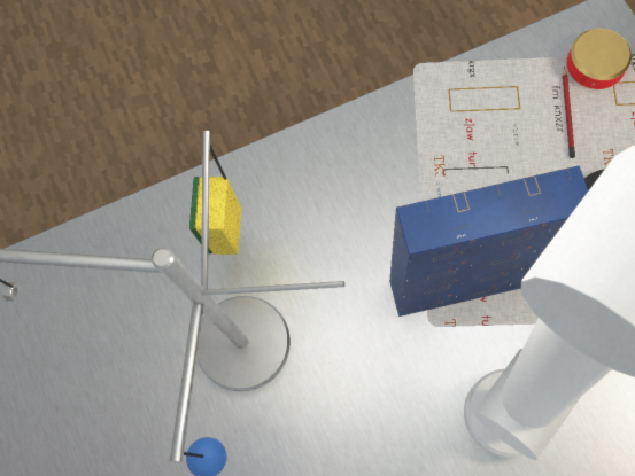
1. Could you estimate how far the point at [490, 177] is from the camera?
102.6 cm.
2. Which is further into the scene, the point at [525, 125] or the sponge located at [218, 216]?
The point at [525, 125].
3. Estimate how far the point at [218, 215] lies from the pencil located at [568, 115] in the physical scene.
53.9 cm.
4. From the camera, how far is the pencil located at [568, 115]?
103.9 cm.
5. Is the can located at [598, 59] more than 79 cm from where the picture was taken?
Yes.
6. What's the camera's distance to the point at [599, 31]?
104.7 cm.
7. Estimate the distance from the camera to the box located at [478, 239].
70.5 cm.
8. Estimate how far the sponge located at [218, 216] lies from the box located at [478, 239] in the physical scene.
29.4 cm.
